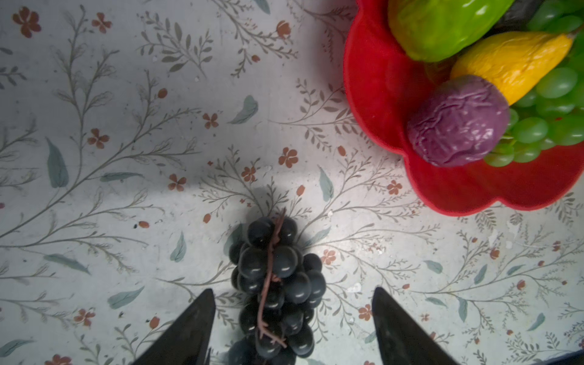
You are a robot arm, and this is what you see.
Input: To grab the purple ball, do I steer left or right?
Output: Right
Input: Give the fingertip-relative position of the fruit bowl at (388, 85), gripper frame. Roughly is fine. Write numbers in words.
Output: Right by nine centimetres, up by eight centimetres, forward by thirteen centimetres
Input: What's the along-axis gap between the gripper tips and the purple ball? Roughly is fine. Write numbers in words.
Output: Seven centimetres
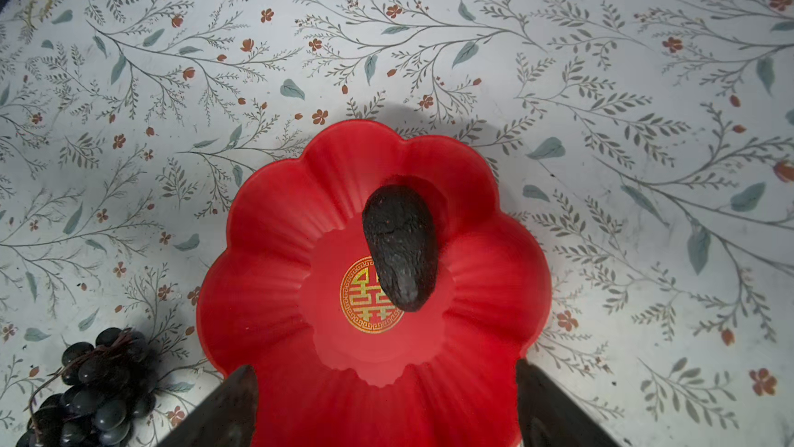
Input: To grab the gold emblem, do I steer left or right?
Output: Left
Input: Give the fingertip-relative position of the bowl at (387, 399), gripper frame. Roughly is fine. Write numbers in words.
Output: Right by zero centimetres, down by fifteen centimetres, forward by nine centimetres
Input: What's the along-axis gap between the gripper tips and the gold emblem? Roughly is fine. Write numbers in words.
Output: Fourteen centimetres
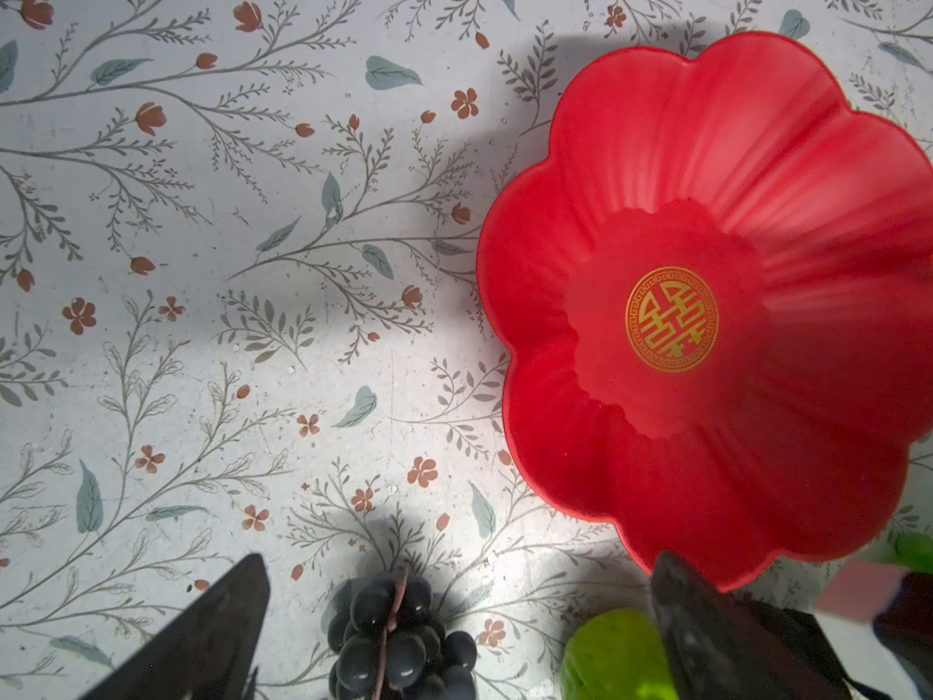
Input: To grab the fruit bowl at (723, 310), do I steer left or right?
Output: Right
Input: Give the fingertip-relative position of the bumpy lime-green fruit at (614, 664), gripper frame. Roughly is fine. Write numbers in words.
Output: Right by eight centimetres, down by twelve centimetres, forward by four centimetres
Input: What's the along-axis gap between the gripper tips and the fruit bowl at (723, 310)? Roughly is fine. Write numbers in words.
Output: Sixteen centimetres
